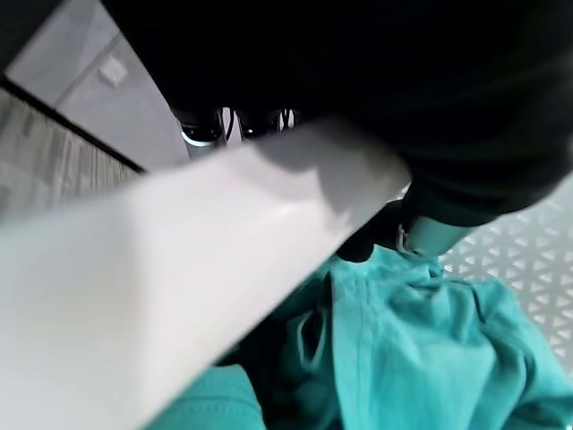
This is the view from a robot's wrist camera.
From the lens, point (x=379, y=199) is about 0.08 m away.
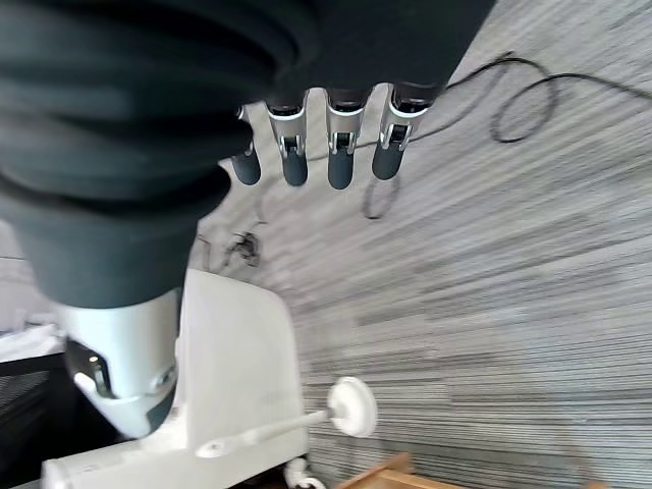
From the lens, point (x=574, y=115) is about 0.52 m away.
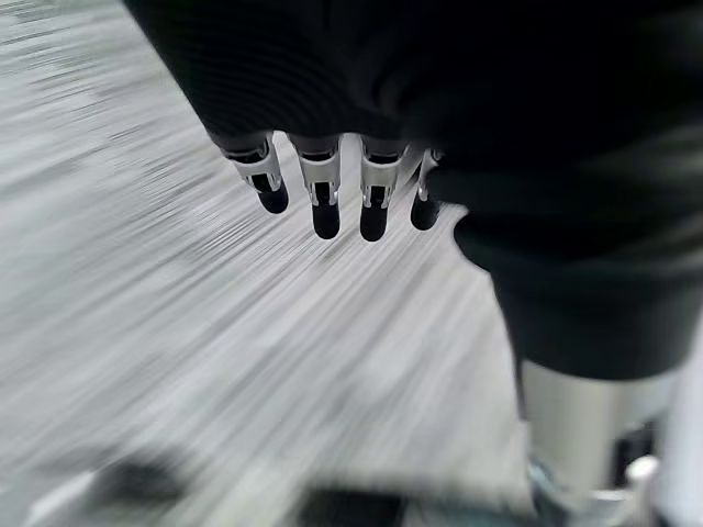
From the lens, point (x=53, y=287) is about 0.49 m away.
